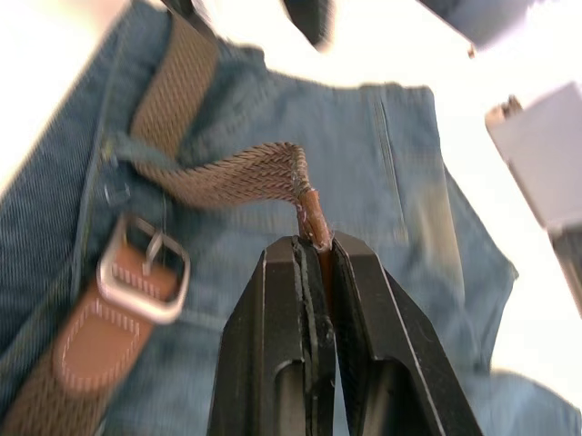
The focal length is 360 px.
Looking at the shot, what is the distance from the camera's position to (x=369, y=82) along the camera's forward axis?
41.7 centimetres

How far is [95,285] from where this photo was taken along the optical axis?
5.62 inches

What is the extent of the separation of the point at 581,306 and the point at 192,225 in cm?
58.2

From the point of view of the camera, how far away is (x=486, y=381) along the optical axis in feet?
0.934

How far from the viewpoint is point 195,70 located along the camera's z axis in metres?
0.231

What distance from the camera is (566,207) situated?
1.678 feet

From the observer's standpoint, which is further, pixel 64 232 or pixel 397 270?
pixel 397 270

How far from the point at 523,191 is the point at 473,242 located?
234 mm

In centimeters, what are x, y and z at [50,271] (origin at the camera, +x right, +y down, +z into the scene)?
(-10.7, 2.4, 15.7)

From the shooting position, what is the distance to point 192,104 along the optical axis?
22.4 centimetres

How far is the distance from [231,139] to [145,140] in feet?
0.207

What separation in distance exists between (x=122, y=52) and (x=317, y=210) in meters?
0.194

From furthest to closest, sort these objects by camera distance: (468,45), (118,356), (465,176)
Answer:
1. (468,45)
2. (465,176)
3. (118,356)

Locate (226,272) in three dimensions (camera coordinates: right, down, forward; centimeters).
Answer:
(-3.7, 3.2, 20.8)

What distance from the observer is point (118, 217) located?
6.70 inches

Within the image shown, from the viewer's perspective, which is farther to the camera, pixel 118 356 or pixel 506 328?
pixel 506 328

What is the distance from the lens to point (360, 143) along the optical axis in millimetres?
330

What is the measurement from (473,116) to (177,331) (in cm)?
55.9

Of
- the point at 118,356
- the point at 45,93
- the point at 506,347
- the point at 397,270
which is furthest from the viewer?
the point at 506,347

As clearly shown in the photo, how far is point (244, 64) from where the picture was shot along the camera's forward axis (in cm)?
27.6

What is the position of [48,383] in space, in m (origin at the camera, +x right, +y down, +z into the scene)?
(-0.086, 0.060, 0.127)

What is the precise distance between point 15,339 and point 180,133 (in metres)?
0.129
